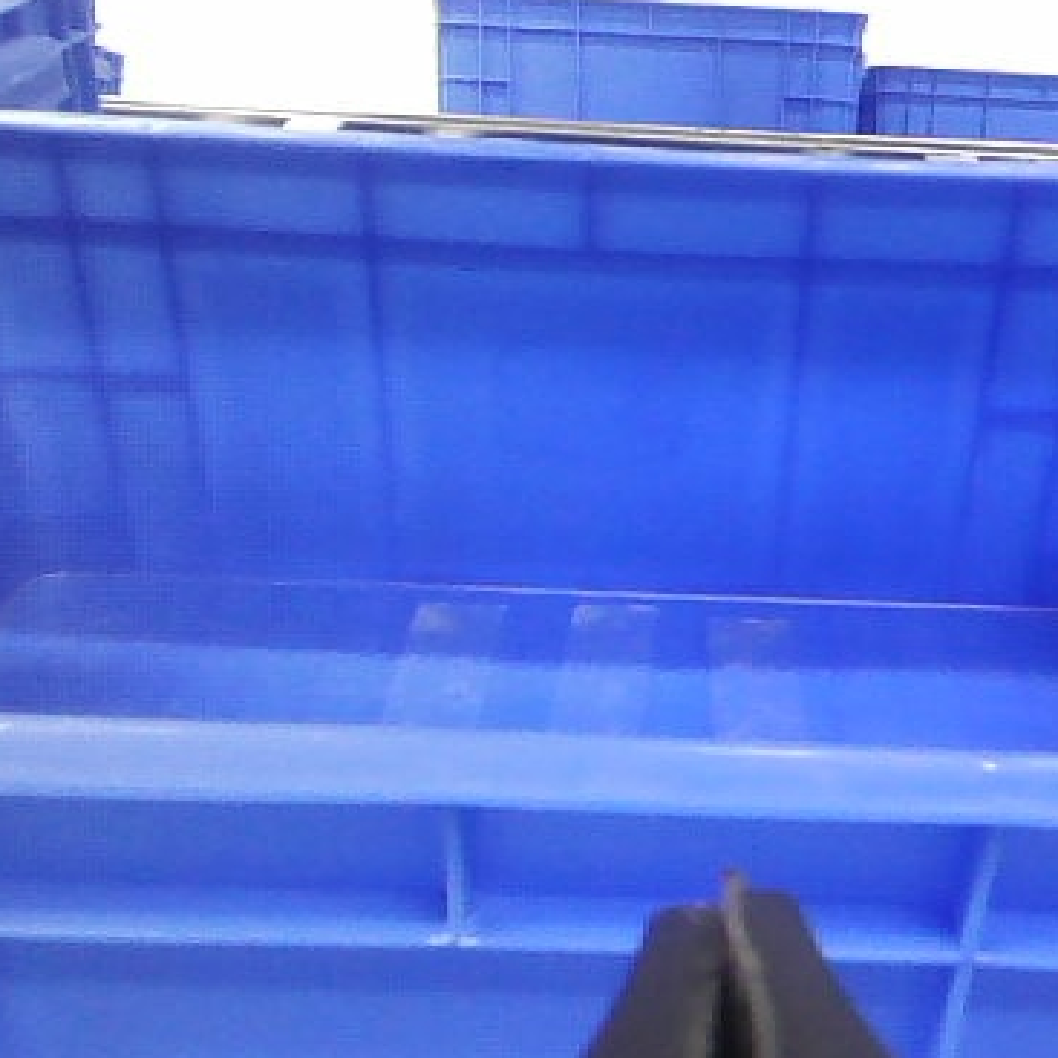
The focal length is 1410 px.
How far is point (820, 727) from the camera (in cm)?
43.7
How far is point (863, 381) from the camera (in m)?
0.455
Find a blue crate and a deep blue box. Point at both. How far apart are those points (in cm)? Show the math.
Blue crate: at (517, 53), depth ≈ 117.8 cm
Deep blue box: at (915, 116), depth ≈ 140.1 cm
Gap in the image plane ≈ 36.2 cm
Depth gap = 140.1 − 117.8 = 22.3 cm
Total distance = √(gap in the image plane² + depth gap²) = √(36.2² + 22.3²) = 42.5 cm
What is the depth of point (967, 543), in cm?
48.5
